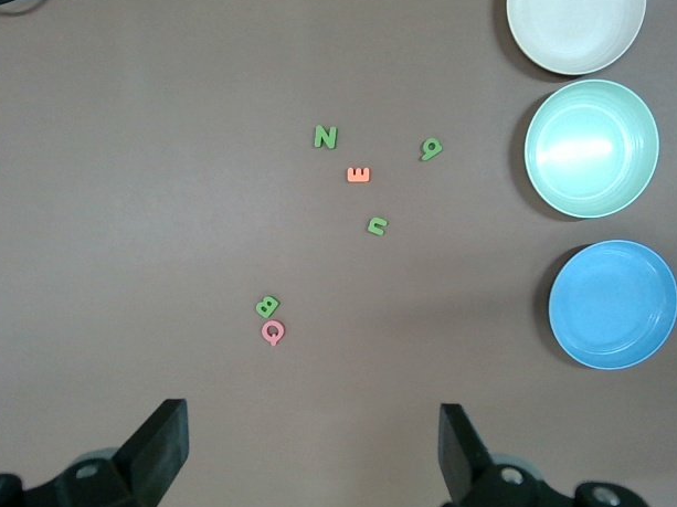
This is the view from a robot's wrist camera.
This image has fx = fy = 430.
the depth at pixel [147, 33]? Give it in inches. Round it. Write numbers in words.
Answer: twenty-five inches
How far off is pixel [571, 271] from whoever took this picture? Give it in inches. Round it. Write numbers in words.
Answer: twenty-five inches
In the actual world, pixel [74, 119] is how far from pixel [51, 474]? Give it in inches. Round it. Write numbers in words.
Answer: twenty-two inches
